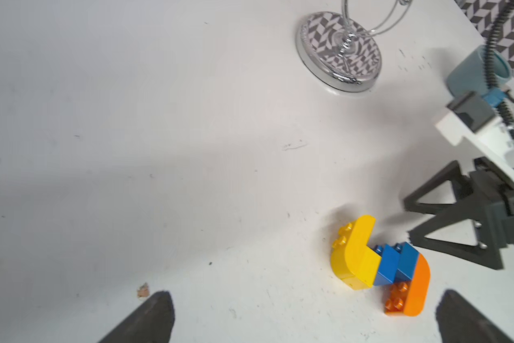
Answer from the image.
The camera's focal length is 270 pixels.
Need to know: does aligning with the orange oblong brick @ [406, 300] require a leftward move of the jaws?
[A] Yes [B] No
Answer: B
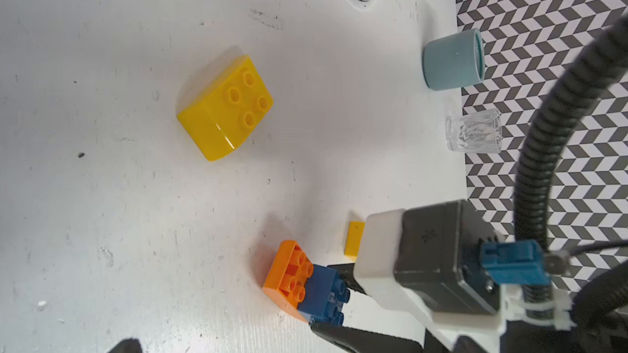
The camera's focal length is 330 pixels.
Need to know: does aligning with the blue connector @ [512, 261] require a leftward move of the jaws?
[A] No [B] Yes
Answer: A
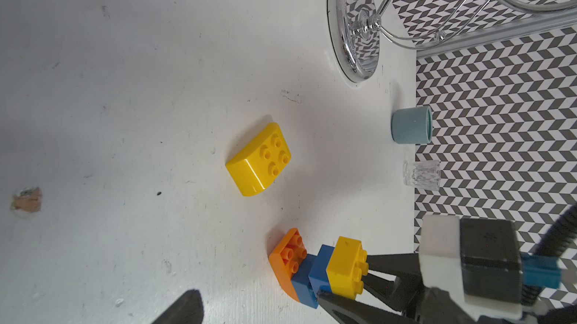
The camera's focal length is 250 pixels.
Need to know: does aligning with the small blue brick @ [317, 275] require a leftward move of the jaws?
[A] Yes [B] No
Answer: B
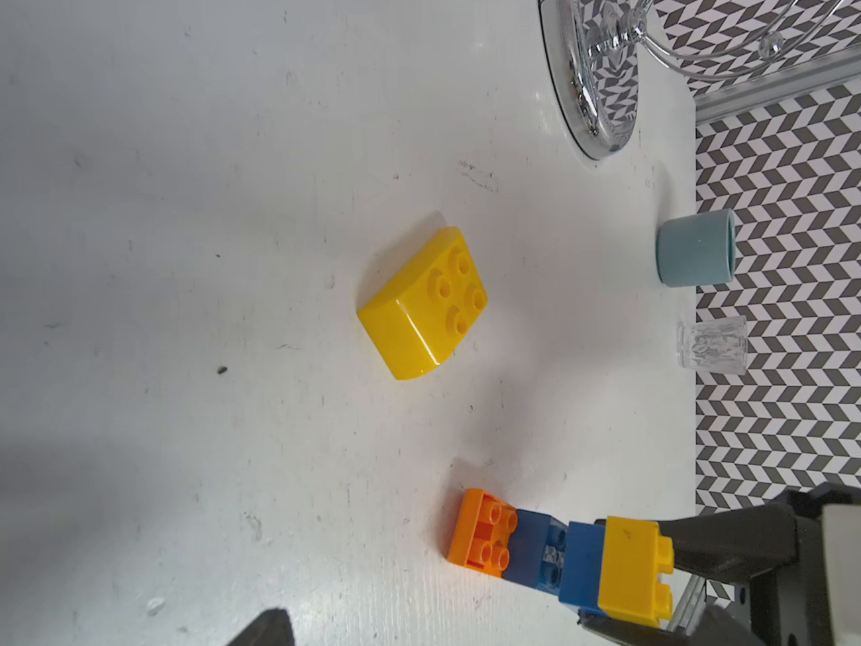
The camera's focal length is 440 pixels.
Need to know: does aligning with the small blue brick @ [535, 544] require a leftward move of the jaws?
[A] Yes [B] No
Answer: B
